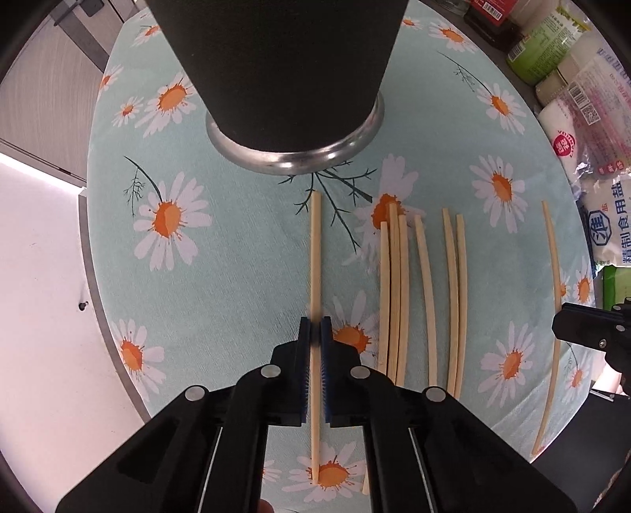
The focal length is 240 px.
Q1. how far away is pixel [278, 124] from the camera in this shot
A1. Approx. 0.098 m

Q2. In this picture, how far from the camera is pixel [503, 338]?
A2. Approx. 0.130 m

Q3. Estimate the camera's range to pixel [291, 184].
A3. Approx. 0.133 m

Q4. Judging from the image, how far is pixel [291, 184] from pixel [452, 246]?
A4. Approx. 0.102 m

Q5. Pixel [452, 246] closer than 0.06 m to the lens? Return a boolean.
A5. False

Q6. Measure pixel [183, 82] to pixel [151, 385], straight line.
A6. Approx. 0.233 m

